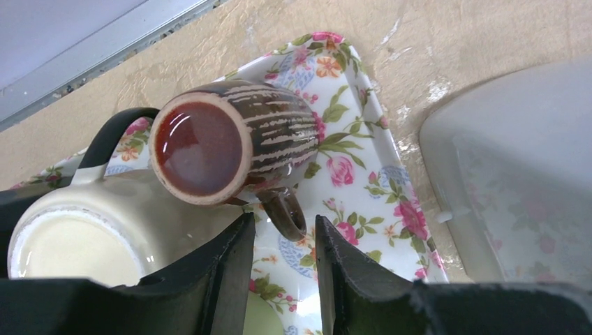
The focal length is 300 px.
Operator: Suppose the fingertips of the gripper sit at the origin. Along the camera axes, x forward, y right, z down, where is the black handle, in millimetres?
Robot: (-2, -85, -42)
